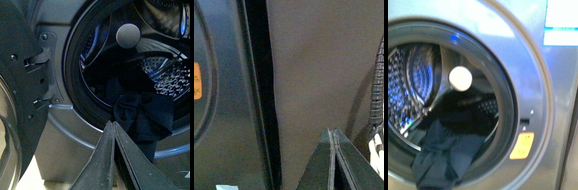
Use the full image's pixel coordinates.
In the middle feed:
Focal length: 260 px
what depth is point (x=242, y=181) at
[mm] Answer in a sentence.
Point (x=242, y=181) appears at a camera distance of 474 millimeters.
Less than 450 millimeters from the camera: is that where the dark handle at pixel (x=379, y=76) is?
Yep
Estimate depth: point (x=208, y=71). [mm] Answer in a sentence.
The image puts point (x=208, y=71) at a depth of 352 millimeters.
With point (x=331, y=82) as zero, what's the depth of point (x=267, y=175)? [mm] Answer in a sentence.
The range offset of point (x=267, y=175) beyond point (x=331, y=82) is 113 millimeters.
